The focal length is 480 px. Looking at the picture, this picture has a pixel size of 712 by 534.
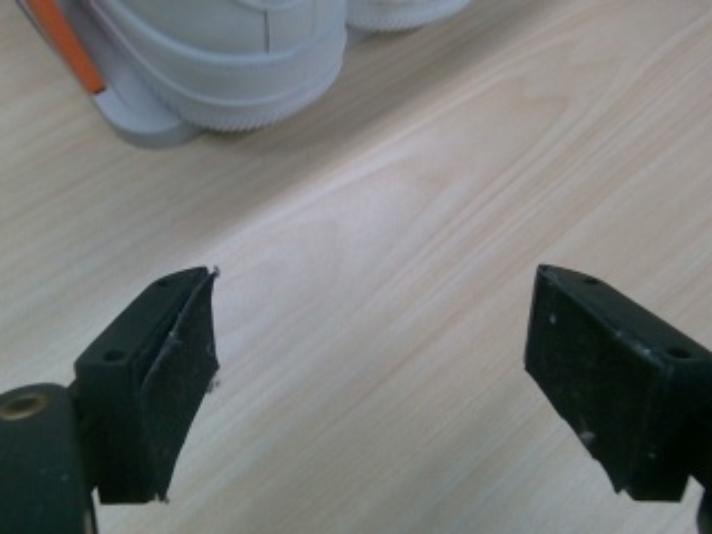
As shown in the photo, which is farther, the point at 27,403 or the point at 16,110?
the point at 16,110

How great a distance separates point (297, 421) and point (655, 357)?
13.1cm

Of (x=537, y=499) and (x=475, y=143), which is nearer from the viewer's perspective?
(x=537, y=499)

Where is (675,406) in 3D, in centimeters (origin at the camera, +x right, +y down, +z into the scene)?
(4.5, 1.9, 7.0)

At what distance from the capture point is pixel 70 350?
172mm

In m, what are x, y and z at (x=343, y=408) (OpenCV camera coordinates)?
(-0.005, 0.053, 0.180)

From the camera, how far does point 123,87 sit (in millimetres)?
194

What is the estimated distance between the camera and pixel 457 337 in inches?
7.67

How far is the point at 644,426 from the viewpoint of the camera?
0.072 meters

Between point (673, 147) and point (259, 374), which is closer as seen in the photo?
point (259, 374)

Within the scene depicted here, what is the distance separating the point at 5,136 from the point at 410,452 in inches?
8.17

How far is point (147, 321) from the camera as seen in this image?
7.7 centimetres

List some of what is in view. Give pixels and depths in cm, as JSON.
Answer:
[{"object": "white shoe", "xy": [232, 56], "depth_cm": 16.1}, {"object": "orange post", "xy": [65, 43], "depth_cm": 17.4}]

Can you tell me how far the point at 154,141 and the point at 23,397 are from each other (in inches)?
6.10

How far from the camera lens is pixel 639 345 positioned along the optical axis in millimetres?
73

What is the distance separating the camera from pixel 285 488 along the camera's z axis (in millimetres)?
169

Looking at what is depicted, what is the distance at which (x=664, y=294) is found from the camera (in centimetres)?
21.4

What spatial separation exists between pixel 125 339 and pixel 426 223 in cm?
15.5
